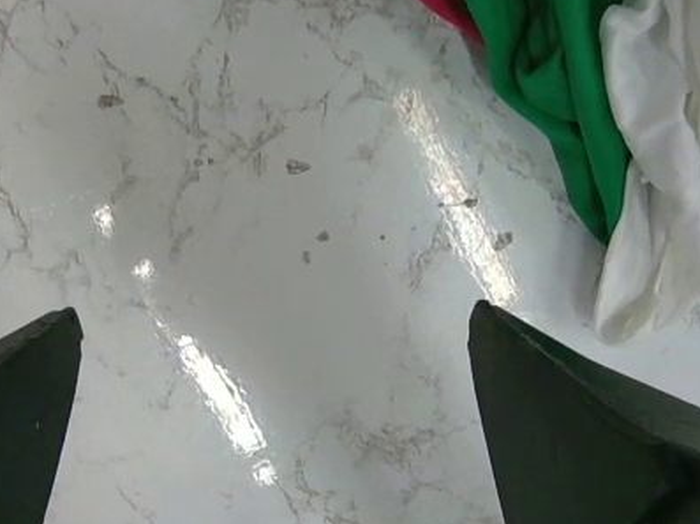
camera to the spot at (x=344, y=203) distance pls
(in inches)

~12.4 in.

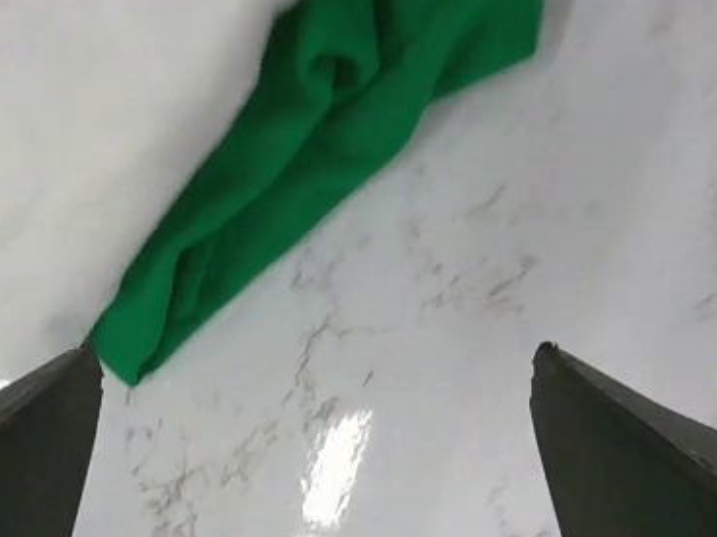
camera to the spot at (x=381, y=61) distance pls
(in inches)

~10.3 in.

